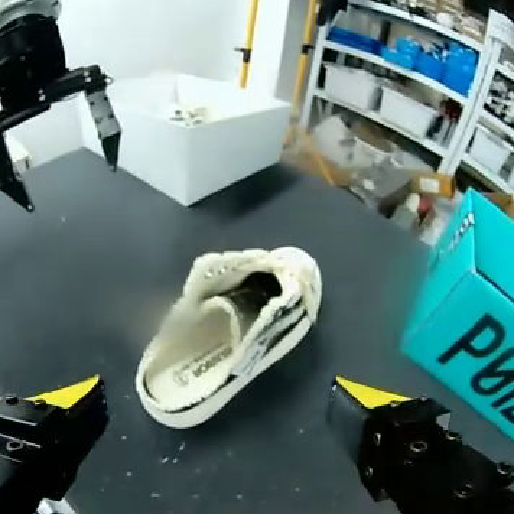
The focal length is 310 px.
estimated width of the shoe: 4.5 inches
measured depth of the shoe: 10.6 inches
